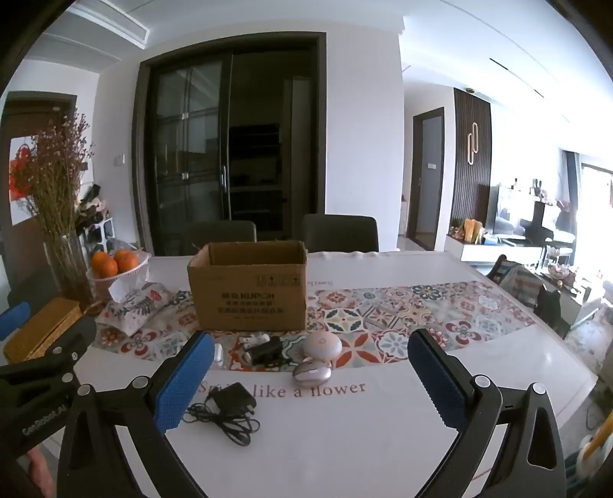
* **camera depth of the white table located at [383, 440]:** 24.6 centimetres
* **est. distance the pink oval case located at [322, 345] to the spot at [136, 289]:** 46.8 centimetres
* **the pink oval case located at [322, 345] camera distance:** 39.7 centimetres
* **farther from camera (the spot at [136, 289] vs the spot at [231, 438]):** the spot at [136, 289]
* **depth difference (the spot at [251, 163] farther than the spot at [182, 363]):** 165.7 centimetres
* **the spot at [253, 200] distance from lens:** 187.1 centimetres
